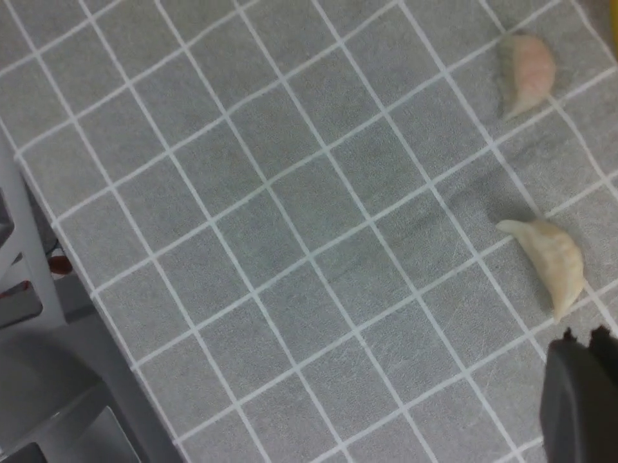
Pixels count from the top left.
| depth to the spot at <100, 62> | 36.1 centimetres. |
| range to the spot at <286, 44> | 34.1 centimetres. |
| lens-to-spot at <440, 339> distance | 30.9 centimetres. |
